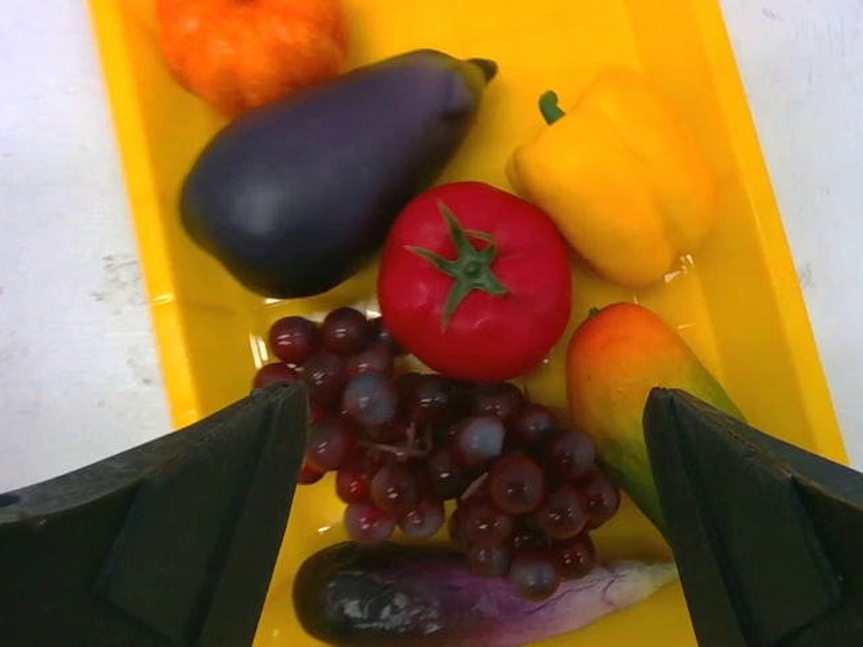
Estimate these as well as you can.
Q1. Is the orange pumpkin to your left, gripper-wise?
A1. yes

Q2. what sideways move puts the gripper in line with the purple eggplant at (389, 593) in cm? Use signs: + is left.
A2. 3.6

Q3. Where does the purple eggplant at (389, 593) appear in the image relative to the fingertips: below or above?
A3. below

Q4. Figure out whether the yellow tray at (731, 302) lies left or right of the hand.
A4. right

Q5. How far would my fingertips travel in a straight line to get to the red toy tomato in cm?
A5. 8.2

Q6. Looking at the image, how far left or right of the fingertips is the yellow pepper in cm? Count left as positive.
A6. -5.1

